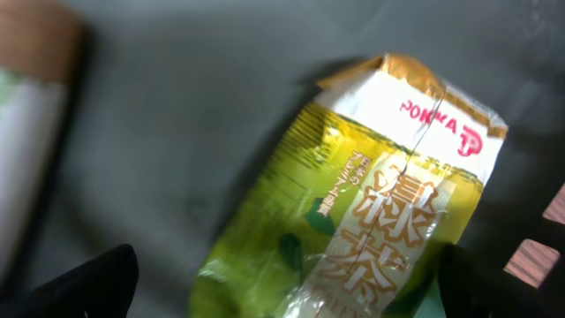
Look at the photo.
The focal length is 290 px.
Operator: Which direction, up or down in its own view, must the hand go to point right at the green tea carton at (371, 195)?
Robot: up
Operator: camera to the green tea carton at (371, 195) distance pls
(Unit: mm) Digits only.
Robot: 88
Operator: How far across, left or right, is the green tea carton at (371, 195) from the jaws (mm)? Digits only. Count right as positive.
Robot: +28
